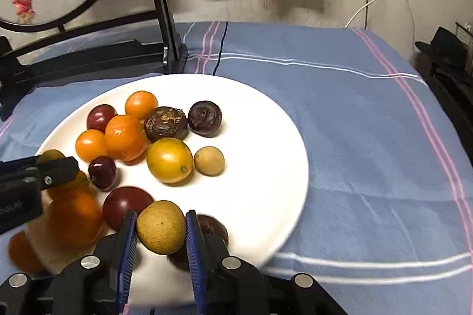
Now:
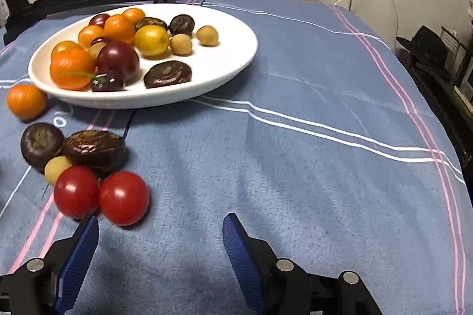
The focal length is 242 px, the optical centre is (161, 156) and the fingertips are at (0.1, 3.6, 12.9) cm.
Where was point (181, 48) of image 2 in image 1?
[209, 168]
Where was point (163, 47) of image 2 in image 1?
[186, 173]
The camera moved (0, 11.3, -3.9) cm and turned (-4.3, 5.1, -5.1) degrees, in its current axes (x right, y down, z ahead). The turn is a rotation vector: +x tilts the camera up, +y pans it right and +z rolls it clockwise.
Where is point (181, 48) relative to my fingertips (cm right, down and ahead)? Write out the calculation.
Same point in image 1: (209, 168)
Lens distortion: too large to triangulate
Depth by eye ≈ 24.1 cm
Right of the camera ≈ 2.1 cm
Down from the camera ≈ -11.6 cm
Offset = (right, down, depth) − fingertips = (2.1, -11.6, 24.1) − (0.1, 3.6, 12.9) = (2.0, -15.2, 11.2) cm
Between the fingers? no
